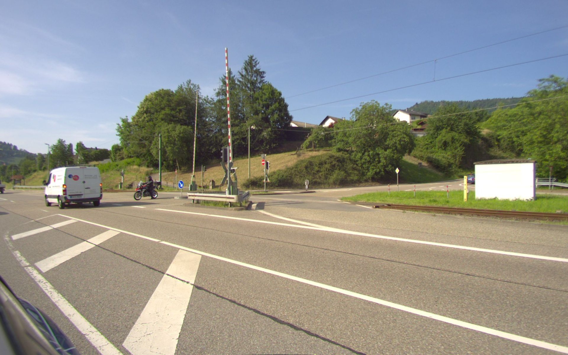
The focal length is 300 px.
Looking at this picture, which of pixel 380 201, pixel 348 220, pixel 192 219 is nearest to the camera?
pixel 348 220

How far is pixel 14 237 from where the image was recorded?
7757 mm

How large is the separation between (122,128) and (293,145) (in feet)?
122

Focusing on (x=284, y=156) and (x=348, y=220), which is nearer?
(x=348, y=220)

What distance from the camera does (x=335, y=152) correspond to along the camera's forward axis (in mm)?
52782

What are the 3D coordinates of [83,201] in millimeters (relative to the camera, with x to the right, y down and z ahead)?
(-10289, 1277, 15480)

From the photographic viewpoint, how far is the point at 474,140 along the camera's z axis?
7359 centimetres

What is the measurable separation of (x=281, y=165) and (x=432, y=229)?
3891 cm

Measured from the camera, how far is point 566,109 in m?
29.7

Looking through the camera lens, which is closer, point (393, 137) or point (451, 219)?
point (451, 219)

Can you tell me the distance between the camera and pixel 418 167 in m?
66.2

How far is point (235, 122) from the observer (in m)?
59.1

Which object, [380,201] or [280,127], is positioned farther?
[280,127]

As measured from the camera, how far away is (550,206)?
553 inches

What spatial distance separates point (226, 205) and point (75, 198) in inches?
318

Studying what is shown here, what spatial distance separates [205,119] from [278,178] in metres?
26.9

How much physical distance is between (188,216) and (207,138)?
5199 centimetres

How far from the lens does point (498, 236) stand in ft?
23.0

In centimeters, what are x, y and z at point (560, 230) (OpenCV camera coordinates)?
(715, 135, 753)

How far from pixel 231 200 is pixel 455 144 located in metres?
70.1

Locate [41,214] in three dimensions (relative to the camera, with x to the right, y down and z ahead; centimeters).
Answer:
(-1092, 167, 1353)

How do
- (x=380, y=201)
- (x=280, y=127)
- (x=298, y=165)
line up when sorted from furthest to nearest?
(x=280, y=127) → (x=298, y=165) → (x=380, y=201)

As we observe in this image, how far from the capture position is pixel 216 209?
13611 millimetres
